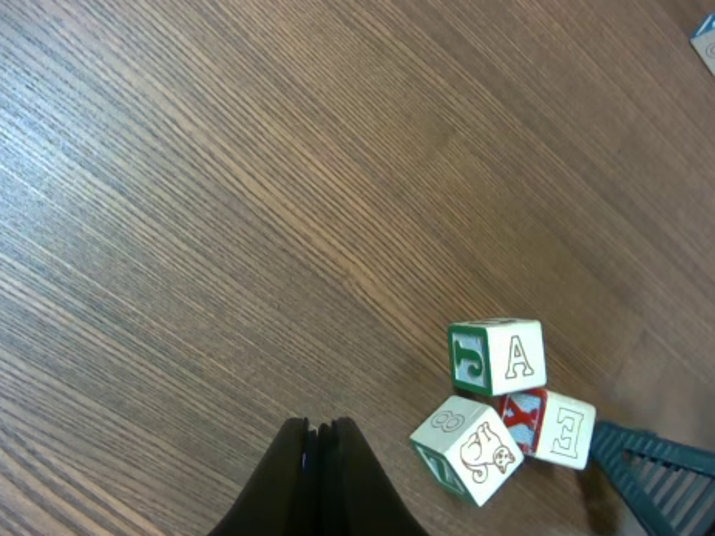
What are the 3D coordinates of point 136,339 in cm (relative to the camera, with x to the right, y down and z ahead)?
(-8.5, 2.7, 18.8)

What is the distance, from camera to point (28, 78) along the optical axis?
17.8cm

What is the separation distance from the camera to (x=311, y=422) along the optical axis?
214 millimetres

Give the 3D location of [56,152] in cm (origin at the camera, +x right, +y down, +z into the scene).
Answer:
(-11.3, -4.4, 18.0)

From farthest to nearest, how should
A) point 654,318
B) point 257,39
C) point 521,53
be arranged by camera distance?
point 654,318, point 521,53, point 257,39

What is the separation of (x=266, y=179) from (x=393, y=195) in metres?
0.061

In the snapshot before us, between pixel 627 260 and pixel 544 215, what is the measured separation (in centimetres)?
6.6

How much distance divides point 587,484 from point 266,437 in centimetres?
18.1

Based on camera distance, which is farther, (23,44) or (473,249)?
(473,249)

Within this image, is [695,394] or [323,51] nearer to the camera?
[323,51]

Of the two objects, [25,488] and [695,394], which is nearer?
[25,488]

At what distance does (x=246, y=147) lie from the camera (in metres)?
0.211

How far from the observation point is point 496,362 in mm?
219

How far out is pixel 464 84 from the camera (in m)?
0.261

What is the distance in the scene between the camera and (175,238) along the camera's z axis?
0.196 meters

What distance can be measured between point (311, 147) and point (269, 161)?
2.1 centimetres

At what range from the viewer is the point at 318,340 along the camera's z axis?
8.58 inches

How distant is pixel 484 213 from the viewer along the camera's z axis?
0.852 ft

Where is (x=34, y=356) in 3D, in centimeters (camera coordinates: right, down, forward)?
(-11.7, 3.2, 17.3)

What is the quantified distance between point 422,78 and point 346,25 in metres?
0.045

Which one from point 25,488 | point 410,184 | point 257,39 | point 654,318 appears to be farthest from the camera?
point 654,318

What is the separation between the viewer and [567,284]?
280 mm

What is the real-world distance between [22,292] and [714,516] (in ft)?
0.979
